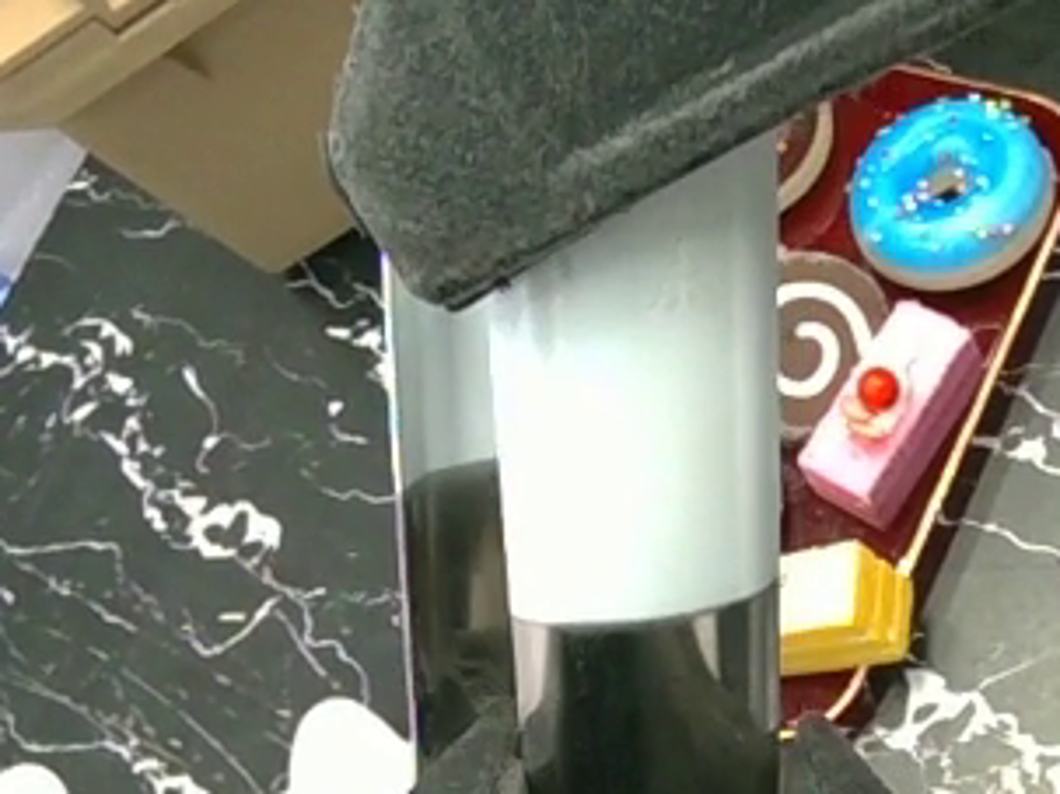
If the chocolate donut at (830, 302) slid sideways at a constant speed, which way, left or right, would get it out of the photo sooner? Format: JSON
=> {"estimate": "right"}
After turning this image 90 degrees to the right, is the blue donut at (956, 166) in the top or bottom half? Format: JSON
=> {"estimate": "bottom"}
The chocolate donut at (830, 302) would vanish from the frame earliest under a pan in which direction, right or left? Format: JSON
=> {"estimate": "left"}
